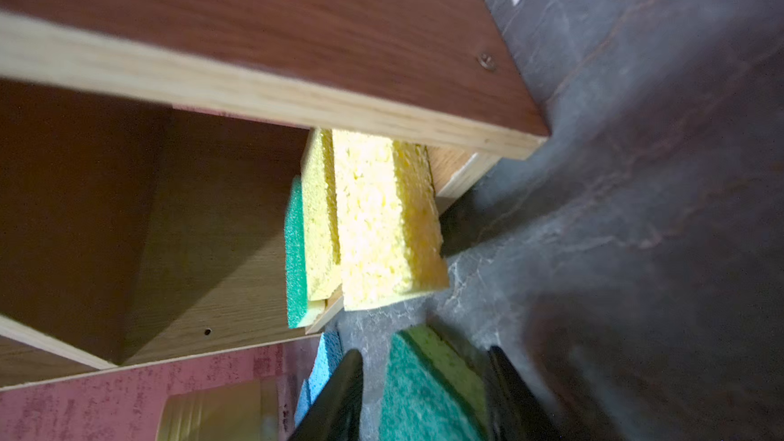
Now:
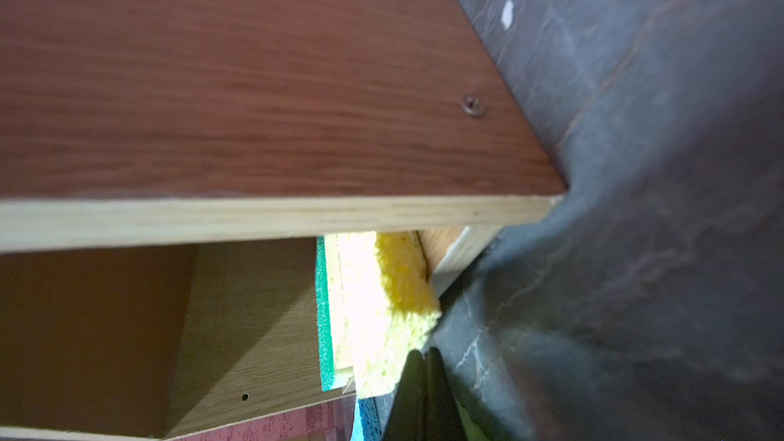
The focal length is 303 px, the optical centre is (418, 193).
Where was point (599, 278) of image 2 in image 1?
[566, 197]
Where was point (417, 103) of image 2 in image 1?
[448, 50]
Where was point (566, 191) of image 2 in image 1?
[550, 135]
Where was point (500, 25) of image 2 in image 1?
[509, 1]
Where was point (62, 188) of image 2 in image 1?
[221, 55]
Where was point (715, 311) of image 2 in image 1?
[637, 207]
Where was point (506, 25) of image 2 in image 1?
[514, 2]
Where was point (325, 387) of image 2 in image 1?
[292, 323]
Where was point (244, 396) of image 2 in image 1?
[206, 331]
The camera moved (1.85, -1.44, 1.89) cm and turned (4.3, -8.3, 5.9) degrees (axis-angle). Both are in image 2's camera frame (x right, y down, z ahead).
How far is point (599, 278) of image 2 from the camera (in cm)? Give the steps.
Match in image 1: (566, 197)
Lens distortion: small
Without the rotation = (566, 197) rotated by (-4.3, 8.3, -5.9) degrees = (626, 202)
Parallax in y = 202 − 278 = -76 px
Pixels from centre = 202 − 193 = 9 px
Depth = (focal length × move down − pixels from centre × move ahead) ÷ parallax = (303 × (-1.44) − 9 × 1.89) ÷ (-76) = (-436.32 − 17.01) ÷ (-76) = -453.33 ÷ (-76) = 6.0 cm
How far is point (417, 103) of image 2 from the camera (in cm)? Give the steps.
Match in image 1: (448, 50)
Lens distortion: small, but non-square pixels can throw off triangulation
Estimated depth ≈ 7.2 cm
